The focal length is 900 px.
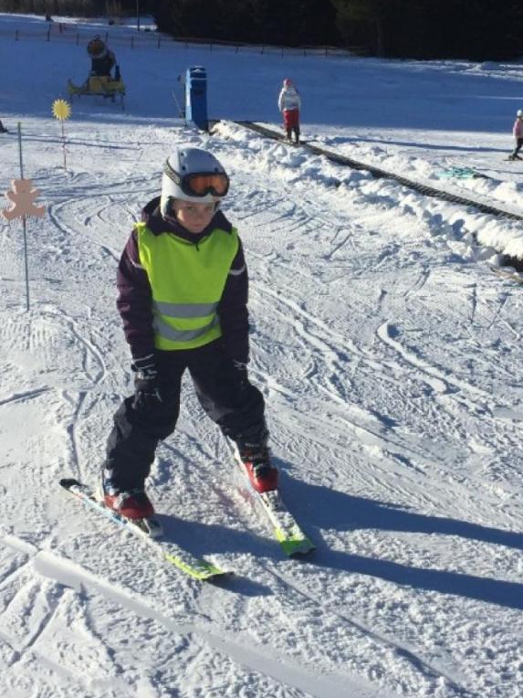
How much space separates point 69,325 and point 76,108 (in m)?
21.1

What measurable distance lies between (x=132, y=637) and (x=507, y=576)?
1593 mm

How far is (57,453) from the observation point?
16.6 ft

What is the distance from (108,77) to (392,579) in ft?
87.8

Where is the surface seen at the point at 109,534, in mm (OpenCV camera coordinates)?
(-682, 840, 4162)

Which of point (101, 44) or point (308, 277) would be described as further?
point (101, 44)

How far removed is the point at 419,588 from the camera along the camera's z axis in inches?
147

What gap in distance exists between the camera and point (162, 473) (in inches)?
188

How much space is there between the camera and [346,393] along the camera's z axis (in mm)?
6174

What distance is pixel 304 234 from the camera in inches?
457

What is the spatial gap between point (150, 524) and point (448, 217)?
8.79 meters

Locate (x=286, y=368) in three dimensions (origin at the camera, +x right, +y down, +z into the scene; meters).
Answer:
(0.19, 0.15, 6.72)

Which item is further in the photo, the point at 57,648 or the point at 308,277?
the point at 308,277

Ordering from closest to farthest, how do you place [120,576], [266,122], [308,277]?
[120,576] → [308,277] → [266,122]

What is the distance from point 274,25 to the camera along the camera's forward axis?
56115 millimetres

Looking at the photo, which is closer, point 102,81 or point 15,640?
point 15,640

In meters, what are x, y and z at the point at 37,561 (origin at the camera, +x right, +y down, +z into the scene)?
(-0.95, 0.90, 3.95)

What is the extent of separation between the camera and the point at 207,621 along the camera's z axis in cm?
350

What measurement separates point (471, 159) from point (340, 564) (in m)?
16.3

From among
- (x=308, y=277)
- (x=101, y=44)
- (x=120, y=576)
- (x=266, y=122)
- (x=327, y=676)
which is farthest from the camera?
(x=101, y=44)

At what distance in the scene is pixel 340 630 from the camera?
11.3 feet

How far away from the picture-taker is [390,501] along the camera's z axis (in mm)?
4550

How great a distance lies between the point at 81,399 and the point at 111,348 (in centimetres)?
115
